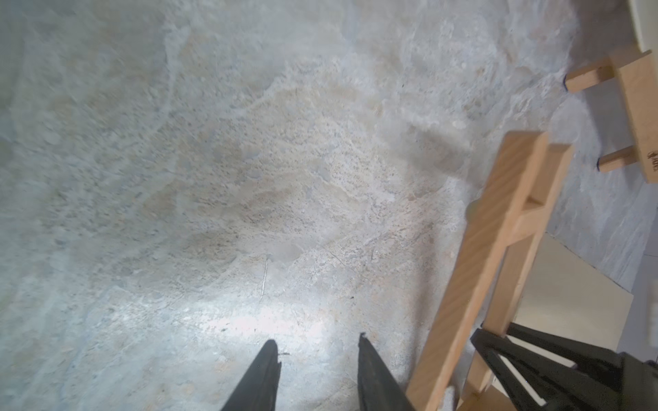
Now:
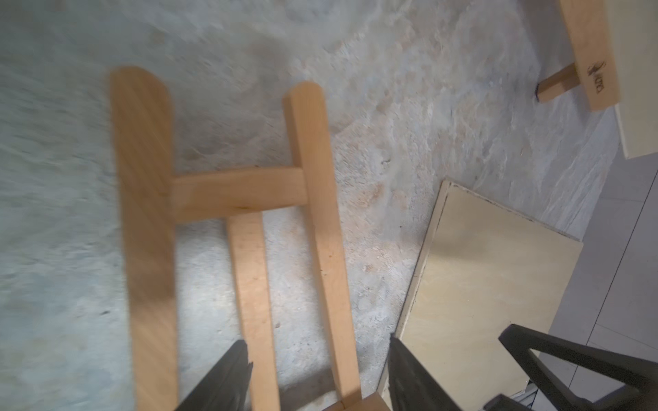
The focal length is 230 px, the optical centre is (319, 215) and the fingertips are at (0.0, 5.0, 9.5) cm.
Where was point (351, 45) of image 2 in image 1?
[495, 133]
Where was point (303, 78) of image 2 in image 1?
[469, 153]
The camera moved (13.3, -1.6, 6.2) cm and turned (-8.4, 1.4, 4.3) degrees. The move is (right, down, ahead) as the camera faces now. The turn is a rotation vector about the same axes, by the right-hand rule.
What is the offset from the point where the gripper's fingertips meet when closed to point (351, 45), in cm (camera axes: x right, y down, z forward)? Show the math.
Same point in image 1: (495, 133)
Lens distortion: small
Corrected for the turn = (495, 133) rotated by (8.4, -1.4, -4.3) degrees = (490, 81)
Disparity in x = 490 - 351 = 139 px
Pixels from centre = 490 - 319 = 171 px
Depth = (focal length * move right - pixels from centre * move ahead) / disparity = (230 * 13.3 - 171 * 6.2) / 139 = (3059 - 1060.2) / 139 = 1998.8 / 139 = 14.4 cm
Right of the camera ≈ 2.0 cm
Down from the camera ≈ -10.0 cm
Offset = (right, down, depth) - fingertips = (2.0, -10.0, 14.4) - (0.0, 5.0, 9.5) = (2.0, -15.0, 4.9) cm
Would closing now pinch that exact spot? no
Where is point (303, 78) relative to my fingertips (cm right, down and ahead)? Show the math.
Same point in image 1: (469, 153)
Lens distortion: small
Corrected for the turn = (469, 153) rotated by (8.4, -1.4, -4.3) degrees = (463, 105)
Disparity in x = 463 - 303 = 160 px
Pixels from centre = 463 - 319 = 144 px
Depth = (focal length * move right - pixels from centre * move ahead) / disparity = (230 * 13.3 - 144 * 6.2) / 160 = (3059 - 892.8) / 160 = 2166.2 / 160 = 13.5 cm
Right of the camera ≈ -0.9 cm
Down from the camera ≈ -7.5 cm
Offset = (right, down, depth) - fingertips = (-0.9, -7.5, 13.5) - (0.0, 5.0, 9.5) = (-0.9, -12.5, 4.0) cm
Would closing now pinch that exact spot? no
